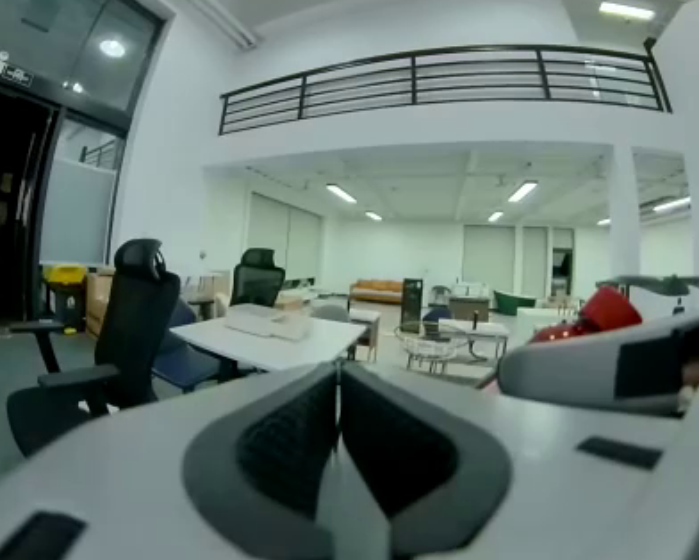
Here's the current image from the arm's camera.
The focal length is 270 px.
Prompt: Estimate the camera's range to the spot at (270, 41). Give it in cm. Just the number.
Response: 324.0

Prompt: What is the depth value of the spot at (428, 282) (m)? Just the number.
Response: 7.160

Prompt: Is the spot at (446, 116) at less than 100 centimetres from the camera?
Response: No

